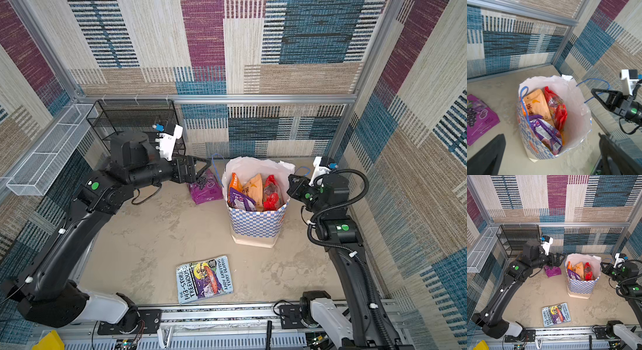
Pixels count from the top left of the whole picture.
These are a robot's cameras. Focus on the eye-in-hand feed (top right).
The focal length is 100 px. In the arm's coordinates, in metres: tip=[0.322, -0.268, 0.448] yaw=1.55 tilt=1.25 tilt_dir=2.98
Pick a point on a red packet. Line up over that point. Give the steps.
Red packet: at (557, 109)
Spot straight below the gripper: (507, 173)
Offset right in the picture ≈ 0.137 m
Offset up in the picture ≈ 0.195 m
Picture right, in the arm's axes = (cos(yaw), sin(yaw)) = (cos(1.55), sin(1.55)) = (0.021, 1.000)
Picture up, in the arm's axes = (-sin(yaw), cos(yaw)) = (-1.000, 0.021)
Move = offset right * picture right + offset up * picture up = 0.137 * (0.021, 1.000) + 0.195 * (-1.000, 0.021) = (-0.192, 0.141) m
New position = tip + move = (0.322, -0.268) + (-0.192, 0.141) = (0.130, -0.127) m
Distance to move = sqrt((-0.192)^2 + 0.141^2) = 0.238 m
Lined up before the move (within 0.02 m)? 0.238 >= 0.02, so no
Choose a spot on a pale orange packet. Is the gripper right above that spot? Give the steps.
Pale orange packet: at (536, 106)
Spot straight below the gripper: (507, 173)
Offset right in the picture ≈ 0.052 m
Offset up in the picture ≈ 0.213 m
Picture right, in the arm's axes = (cos(yaw), sin(yaw)) = (cos(1.55), sin(1.55)) = (0.021, 1.000)
Picture up, in the arm's axes = (-sin(yaw), cos(yaw)) = (-1.000, 0.021)
Move = offset right * picture right + offset up * picture up = 0.052 * (0.021, 1.000) + 0.213 * (-1.000, 0.021) = (-0.212, 0.056) m
New position = tip + move = (0.322, -0.268) + (-0.212, 0.056) = (0.110, -0.212) m
Distance to move = sqrt((-0.212)^2 + 0.056^2) = 0.219 m
Lined up (within 0.02 m)? 0.219 >= 0.02, so no
